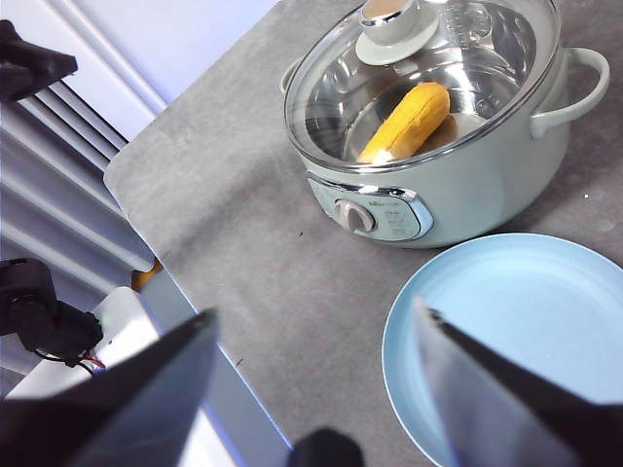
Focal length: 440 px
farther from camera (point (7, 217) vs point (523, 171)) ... point (7, 217)
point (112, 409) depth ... 75 millimeters
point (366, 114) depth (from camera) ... 497 millimeters
